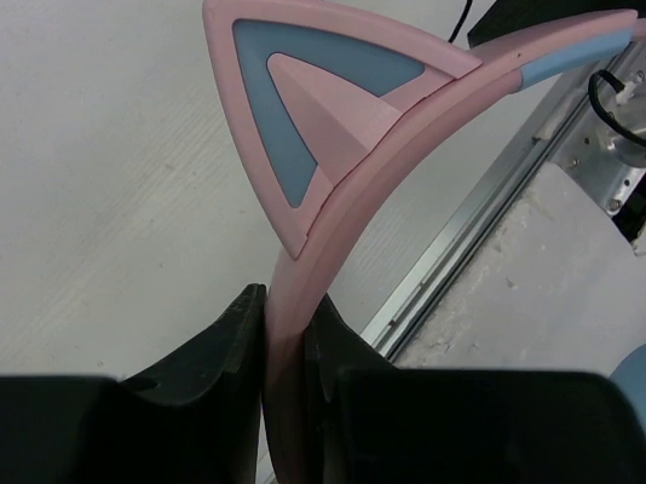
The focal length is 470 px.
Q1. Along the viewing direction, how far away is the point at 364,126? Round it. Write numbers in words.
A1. Nine centimetres

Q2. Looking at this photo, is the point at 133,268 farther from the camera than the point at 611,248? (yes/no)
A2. No

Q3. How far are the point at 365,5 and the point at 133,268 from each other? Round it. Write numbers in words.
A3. Thirty centimetres

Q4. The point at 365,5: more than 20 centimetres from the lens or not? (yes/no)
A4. Yes

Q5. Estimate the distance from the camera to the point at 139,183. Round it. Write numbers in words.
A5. Thirty-six centimetres

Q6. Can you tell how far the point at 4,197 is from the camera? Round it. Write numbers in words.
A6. Thirty-three centimetres

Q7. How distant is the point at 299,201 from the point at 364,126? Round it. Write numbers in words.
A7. Two centimetres

